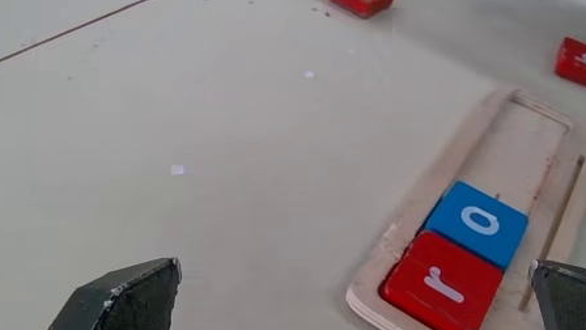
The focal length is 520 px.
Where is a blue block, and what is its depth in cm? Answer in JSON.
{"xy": [472, 219], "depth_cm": 18.7}
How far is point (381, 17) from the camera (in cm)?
29.6
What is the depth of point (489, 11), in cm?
32.9
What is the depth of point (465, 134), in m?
0.225
